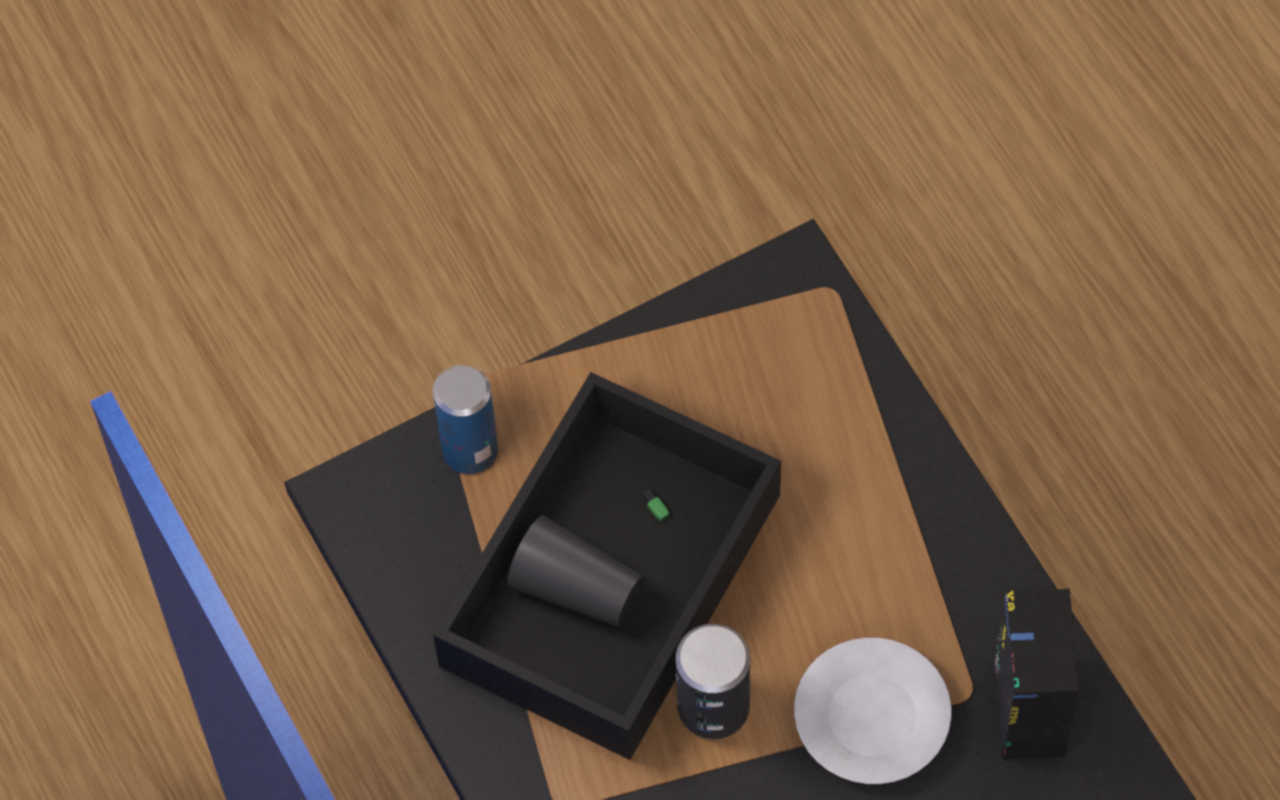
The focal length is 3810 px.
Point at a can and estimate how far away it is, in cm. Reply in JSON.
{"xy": [466, 419], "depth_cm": 348.1}
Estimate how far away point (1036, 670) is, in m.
3.319
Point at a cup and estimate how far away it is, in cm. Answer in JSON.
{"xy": [574, 574], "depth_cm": 346.8}
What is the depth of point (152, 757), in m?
4.202
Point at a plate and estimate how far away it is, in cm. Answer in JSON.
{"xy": [872, 710], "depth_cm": 347.2}
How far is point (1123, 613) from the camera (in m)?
4.253
